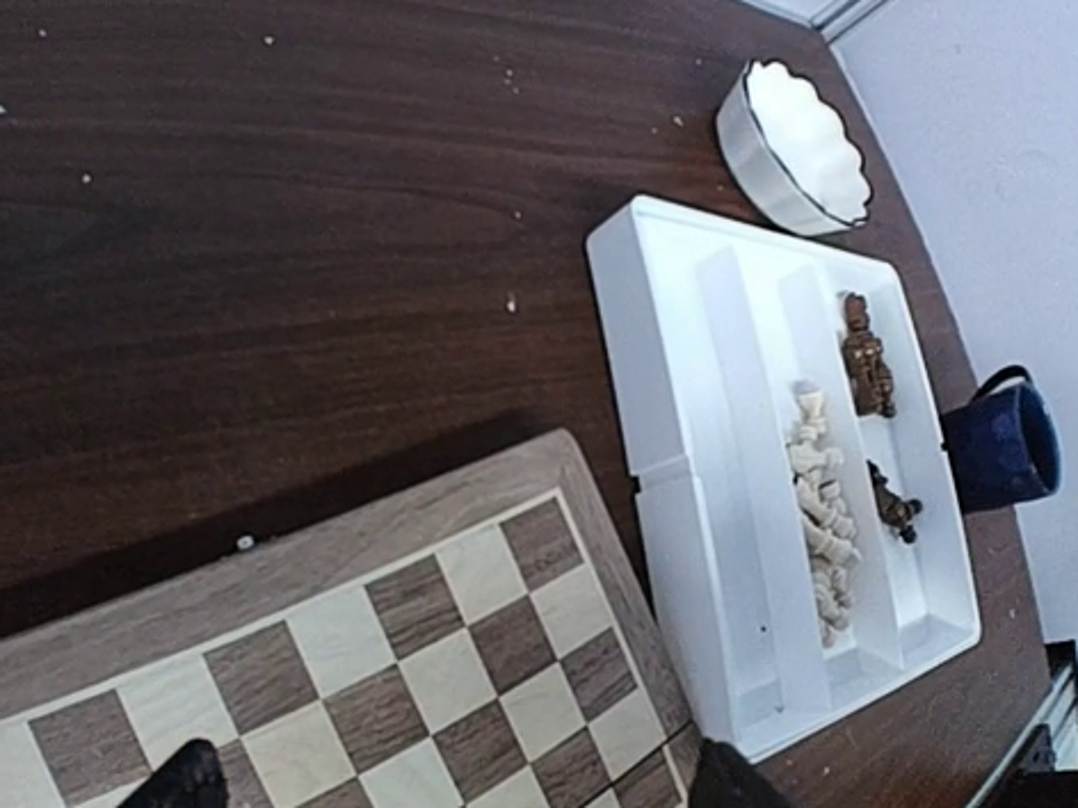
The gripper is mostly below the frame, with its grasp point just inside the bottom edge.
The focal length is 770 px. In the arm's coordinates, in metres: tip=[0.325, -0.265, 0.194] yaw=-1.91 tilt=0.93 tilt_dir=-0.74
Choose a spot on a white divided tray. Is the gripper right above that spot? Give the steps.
White divided tray: at (718, 309)
Where the gripper would land: (227, 726)
Gap right in the picture ≈ 0.251 m
Gap up in the picture ≈ 0.218 m
Picture right, in the arm's axes = (cos(yaw), sin(yaw)) = (cos(-1.91), sin(-1.91)) = (-0.333, -0.943)
Picture up, in the arm's axes = (-sin(yaw), cos(yaw)) = (0.943, -0.333)
Move = gap right × picture right + gap up × picture up = 0.251 × (-0.333, -0.943) + 0.218 × (0.943, -0.333) = (0.122, -0.309) m
Target = tip + move = (0.325, -0.265) + (0.122, -0.309) = (0.447, -0.574) m
Distance to move = √(0.122² + (-0.309)²) = 0.332 m
Lined up (within 0.02 m)? 0.332 ≥ 0.02, so no
